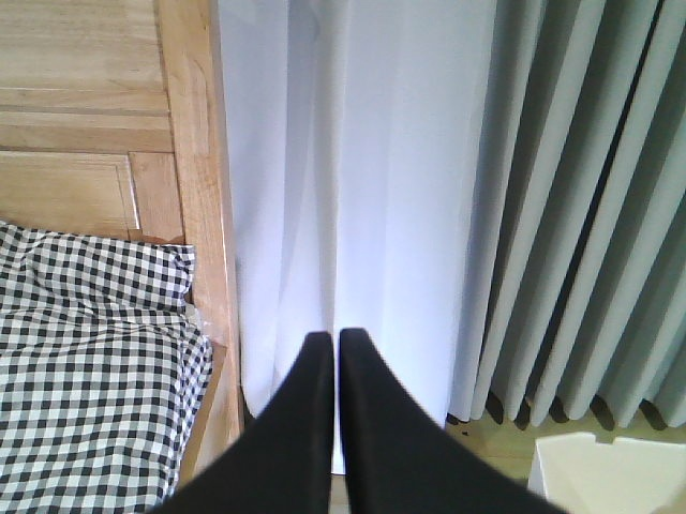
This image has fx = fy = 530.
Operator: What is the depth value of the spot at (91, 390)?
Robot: About 628 mm.
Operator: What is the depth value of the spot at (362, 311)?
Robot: About 938 mm.
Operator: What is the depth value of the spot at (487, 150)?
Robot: About 943 mm.
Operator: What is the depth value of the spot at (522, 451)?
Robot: About 1239 mm.
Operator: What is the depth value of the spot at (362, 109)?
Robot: About 796 mm.
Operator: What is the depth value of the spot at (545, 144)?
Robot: About 927 mm.
